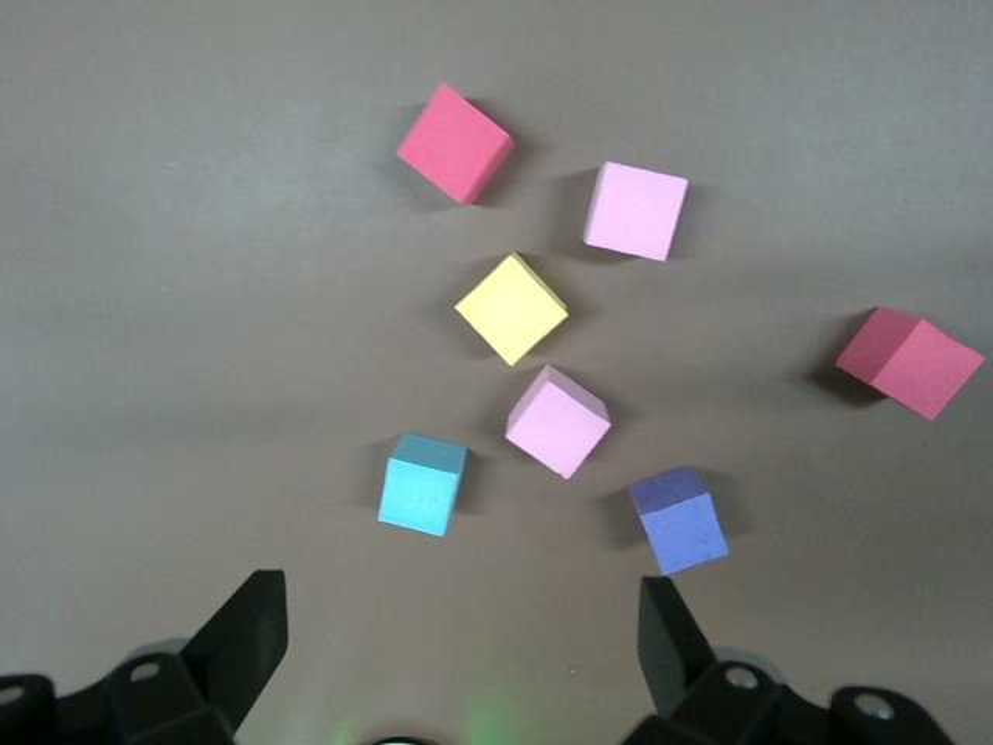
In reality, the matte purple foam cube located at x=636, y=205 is 6.4 centimeters wide.
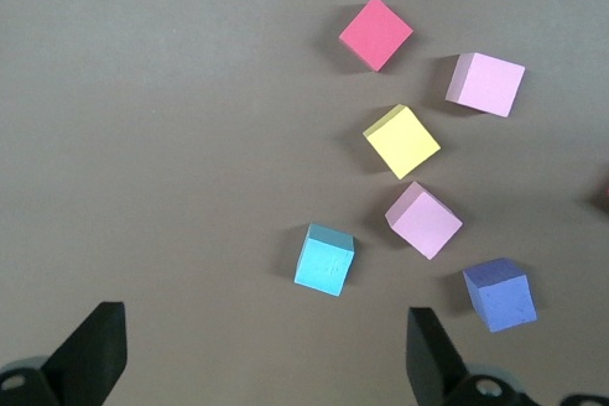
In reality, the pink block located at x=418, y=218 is 7.9 centimeters wide.
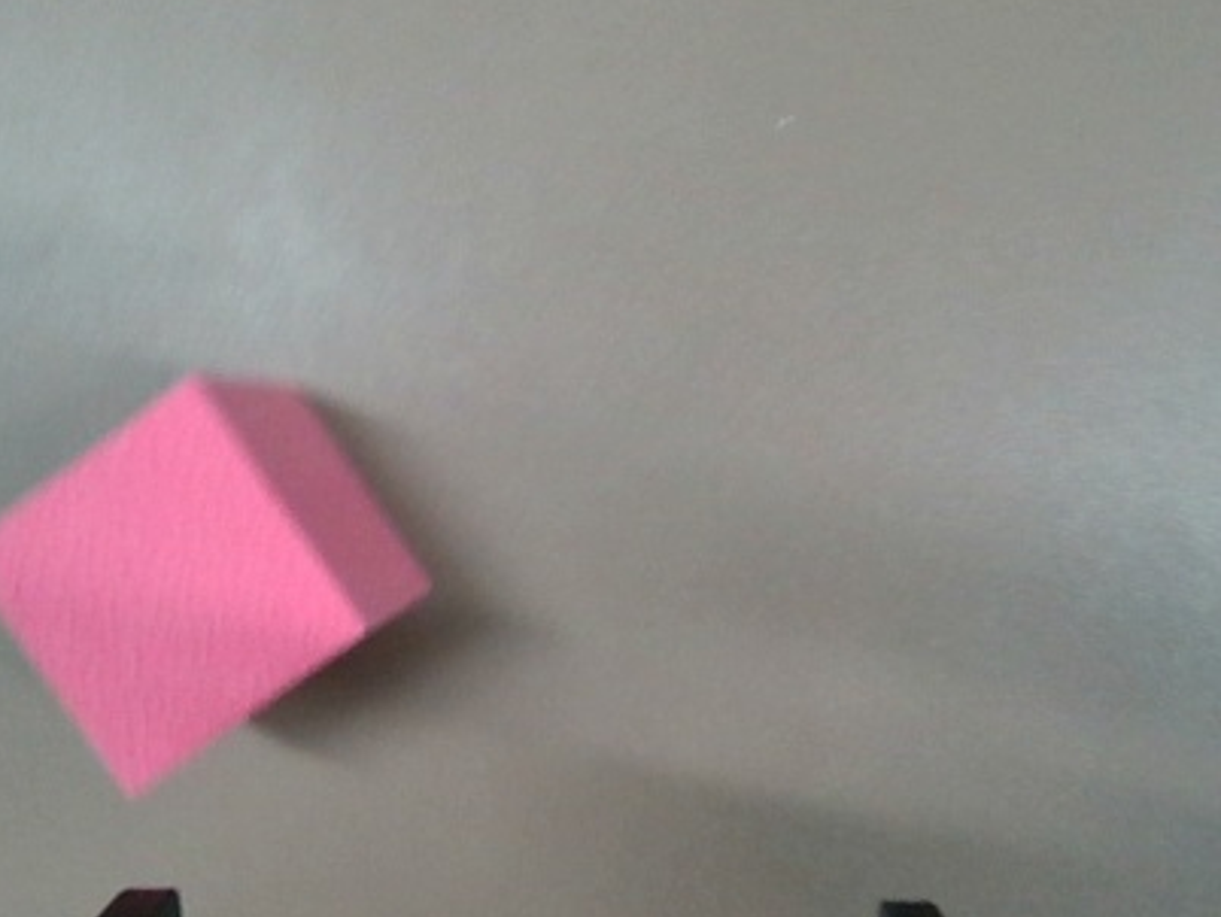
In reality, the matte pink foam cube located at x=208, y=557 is 8.0 centimeters wide.
